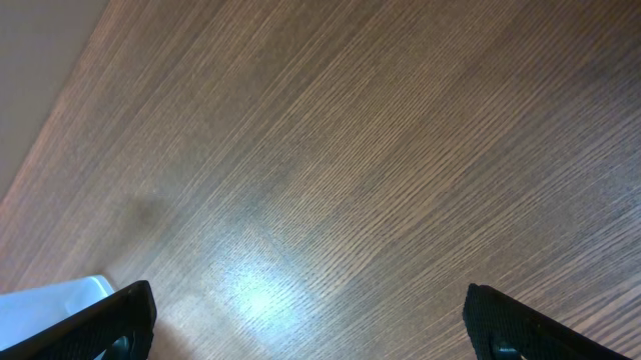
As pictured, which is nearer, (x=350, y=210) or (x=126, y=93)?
(x=350, y=210)

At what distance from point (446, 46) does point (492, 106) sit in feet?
0.180

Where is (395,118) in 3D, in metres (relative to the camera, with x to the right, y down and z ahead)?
(0.060, -0.046, 0.250)

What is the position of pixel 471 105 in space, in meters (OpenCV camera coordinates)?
(0.110, -0.052, 0.231)

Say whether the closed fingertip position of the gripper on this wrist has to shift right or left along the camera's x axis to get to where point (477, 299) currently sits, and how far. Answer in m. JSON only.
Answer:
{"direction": "right", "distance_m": 0.044}

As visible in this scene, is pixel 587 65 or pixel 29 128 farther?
pixel 29 128

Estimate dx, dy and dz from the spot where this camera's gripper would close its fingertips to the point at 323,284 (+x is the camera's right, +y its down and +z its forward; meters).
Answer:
(0.005, 0.055, 0.180)

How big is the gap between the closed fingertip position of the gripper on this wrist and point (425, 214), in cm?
17.1

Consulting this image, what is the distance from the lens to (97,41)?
358 millimetres

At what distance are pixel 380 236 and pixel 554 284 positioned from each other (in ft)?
0.395

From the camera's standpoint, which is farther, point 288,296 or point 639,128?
point 288,296

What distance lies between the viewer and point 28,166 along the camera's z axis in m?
0.409

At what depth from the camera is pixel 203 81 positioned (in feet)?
1.017

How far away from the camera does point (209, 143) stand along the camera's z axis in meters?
0.310

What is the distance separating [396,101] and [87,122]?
13.54 inches

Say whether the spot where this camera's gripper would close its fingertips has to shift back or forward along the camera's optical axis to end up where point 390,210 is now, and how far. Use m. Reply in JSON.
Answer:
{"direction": "forward", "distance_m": 0.159}

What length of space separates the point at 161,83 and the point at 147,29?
2.35 inches

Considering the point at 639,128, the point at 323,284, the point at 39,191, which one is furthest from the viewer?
the point at 39,191

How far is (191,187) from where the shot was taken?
319mm

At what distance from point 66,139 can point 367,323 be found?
1.293ft

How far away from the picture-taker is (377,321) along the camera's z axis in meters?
0.260

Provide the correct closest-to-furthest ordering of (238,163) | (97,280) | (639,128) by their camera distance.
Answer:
(639,128)
(238,163)
(97,280)

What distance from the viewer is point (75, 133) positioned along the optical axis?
0.376m

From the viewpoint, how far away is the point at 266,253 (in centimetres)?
29.3

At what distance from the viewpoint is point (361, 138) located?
0.259 m

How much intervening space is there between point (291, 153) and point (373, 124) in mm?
73

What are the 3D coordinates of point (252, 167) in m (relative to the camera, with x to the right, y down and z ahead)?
(-0.059, -0.010, 0.295)
